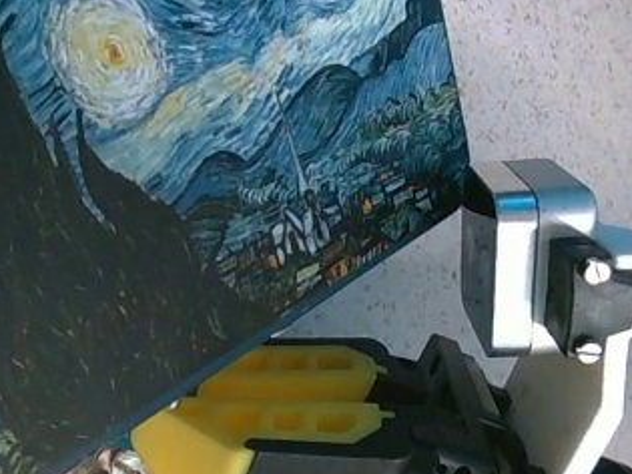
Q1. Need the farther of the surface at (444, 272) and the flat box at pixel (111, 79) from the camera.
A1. the surface at (444, 272)

